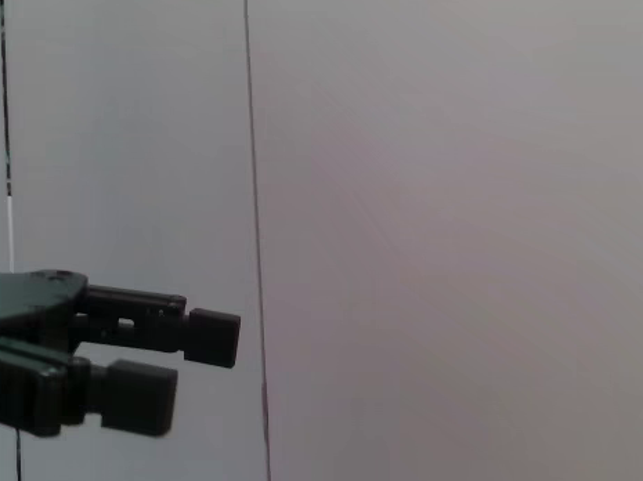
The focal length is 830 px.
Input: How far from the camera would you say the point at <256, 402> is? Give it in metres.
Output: 0.698 m
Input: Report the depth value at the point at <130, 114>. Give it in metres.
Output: 0.818 m
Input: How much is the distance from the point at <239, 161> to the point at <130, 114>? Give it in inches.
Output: 6.5 in
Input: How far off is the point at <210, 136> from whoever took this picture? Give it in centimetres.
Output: 73.9 cm
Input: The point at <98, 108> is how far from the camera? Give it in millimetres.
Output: 854 mm
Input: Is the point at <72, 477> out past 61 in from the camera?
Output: no
